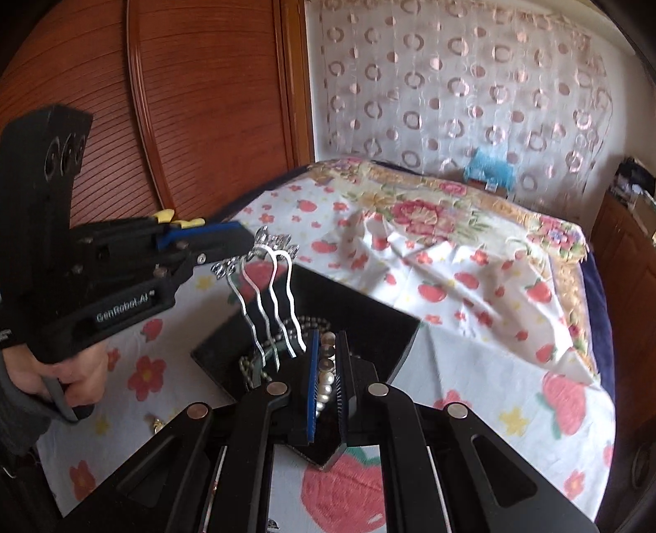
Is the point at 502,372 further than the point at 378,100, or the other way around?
the point at 378,100

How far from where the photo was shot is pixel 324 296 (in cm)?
22.7

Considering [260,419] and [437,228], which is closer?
[260,419]

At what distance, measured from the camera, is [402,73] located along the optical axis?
4.569 feet

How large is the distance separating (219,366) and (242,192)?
1.01 metres

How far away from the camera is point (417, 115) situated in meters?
1.55

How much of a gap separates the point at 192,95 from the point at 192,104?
0.116ft

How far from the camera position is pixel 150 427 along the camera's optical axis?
0.528ft

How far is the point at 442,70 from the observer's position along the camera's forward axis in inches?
48.59

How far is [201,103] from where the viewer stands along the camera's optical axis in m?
0.71

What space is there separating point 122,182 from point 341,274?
2.539 ft

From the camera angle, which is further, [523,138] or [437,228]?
[523,138]

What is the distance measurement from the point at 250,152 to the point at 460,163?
58.06 inches

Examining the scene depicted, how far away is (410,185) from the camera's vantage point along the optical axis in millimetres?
1138

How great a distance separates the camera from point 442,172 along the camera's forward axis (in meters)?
1.72

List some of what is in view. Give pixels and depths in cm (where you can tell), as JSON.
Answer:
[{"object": "silver hair comb", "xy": [270, 291], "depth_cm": 21.5}, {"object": "black jewelry box", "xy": [361, 316], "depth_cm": 20.9}, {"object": "pearl necklace", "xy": [326, 382]}, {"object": "small ring", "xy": [156, 424]}, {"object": "wooden wardrobe", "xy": [183, 100], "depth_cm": 64.6}]

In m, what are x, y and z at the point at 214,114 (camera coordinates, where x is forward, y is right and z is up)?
(0.783, -0.432, 0.587)

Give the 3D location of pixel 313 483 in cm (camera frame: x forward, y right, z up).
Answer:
(13.7, -1.1, -15.8)
